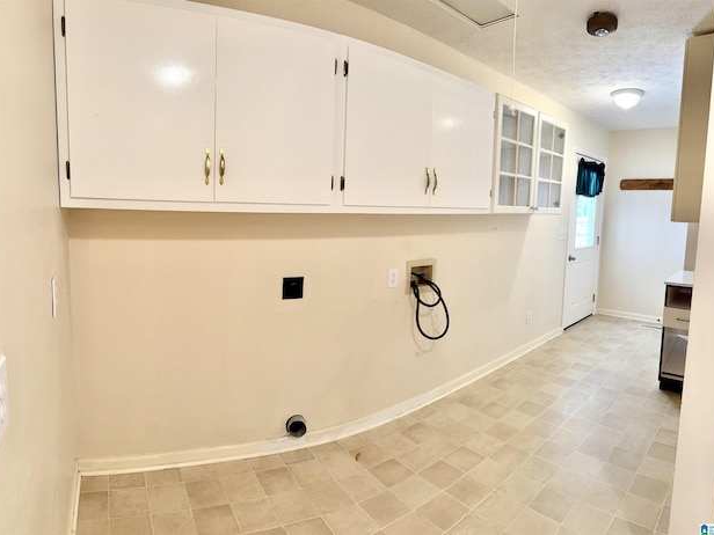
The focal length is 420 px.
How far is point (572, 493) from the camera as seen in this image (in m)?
2.13

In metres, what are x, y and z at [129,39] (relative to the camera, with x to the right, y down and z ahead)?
(-0.86, -0.86, 1.57)

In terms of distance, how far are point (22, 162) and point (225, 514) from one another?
1.63 m

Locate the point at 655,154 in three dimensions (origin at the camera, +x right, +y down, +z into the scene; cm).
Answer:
(394, -149, 547)

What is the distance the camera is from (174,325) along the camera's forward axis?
2075 mm

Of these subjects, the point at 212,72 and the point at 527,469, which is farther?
the point at 527,469

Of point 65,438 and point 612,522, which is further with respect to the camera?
point 612,522

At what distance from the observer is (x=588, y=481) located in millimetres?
2237

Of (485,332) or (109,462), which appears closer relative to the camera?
(109,462)

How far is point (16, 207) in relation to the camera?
937 millimetres

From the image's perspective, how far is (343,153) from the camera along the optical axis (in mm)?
2096

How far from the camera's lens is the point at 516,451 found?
2503 millimetres

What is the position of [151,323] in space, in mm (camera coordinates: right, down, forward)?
(-1005, 275, 2032)

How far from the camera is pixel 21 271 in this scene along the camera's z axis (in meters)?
0.95

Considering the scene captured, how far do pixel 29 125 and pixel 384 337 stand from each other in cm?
214

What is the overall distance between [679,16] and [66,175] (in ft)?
10.8

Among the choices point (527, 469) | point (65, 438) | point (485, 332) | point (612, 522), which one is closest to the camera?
point (65, 438)

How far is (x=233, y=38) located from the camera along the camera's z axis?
1.75 metres

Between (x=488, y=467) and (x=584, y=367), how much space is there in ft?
6.96

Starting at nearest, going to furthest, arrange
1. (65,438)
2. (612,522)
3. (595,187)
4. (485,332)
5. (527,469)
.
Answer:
(65,438), (612,522), (527,469), (485,332), (595,187)

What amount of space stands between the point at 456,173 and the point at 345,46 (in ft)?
3.49

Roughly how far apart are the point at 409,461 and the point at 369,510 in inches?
18.4

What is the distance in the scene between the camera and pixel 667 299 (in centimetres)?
340
